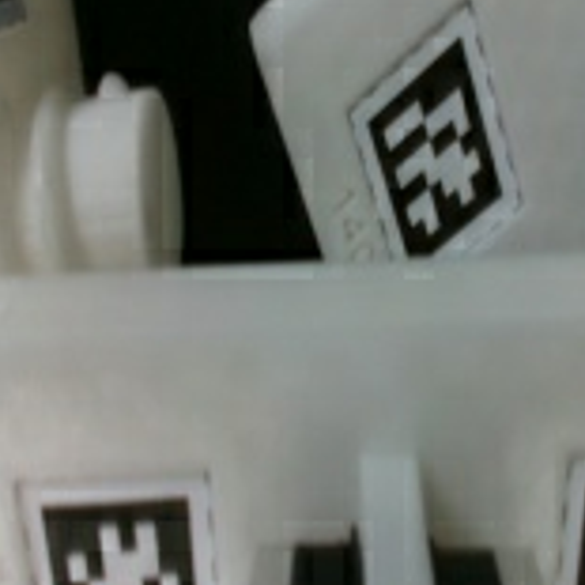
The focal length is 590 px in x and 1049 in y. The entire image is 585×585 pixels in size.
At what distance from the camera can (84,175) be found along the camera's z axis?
0.328 feet

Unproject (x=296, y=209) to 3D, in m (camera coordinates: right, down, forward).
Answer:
(0.001, -0.010, 0.133)

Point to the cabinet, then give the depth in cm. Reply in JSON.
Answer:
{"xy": [149, 386], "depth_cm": 7.5}

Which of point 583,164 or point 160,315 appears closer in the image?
point 160,315

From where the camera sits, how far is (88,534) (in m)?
0.08

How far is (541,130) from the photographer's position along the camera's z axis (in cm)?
10.9

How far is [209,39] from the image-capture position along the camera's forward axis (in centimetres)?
12.8

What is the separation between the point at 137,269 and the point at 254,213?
0.04 m

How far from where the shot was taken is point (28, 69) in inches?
4.56

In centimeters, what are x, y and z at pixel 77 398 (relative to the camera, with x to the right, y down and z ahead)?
(-2.6, 0.7, 7.6)

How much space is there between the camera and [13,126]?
0.346 feet

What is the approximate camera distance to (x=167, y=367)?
0.07 m

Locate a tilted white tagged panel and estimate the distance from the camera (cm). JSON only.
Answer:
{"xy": [432, 141], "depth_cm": 11.3}

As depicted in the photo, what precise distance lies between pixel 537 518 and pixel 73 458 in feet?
0.19

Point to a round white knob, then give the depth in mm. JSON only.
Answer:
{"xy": [96, 167], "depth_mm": 100}

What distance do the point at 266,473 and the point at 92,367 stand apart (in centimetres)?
2.2

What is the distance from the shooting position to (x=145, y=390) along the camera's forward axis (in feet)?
0.25

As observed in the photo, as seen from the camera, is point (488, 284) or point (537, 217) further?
point (537, 217)

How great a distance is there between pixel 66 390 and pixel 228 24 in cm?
6.5

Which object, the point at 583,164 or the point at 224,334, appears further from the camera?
the point at 583,164
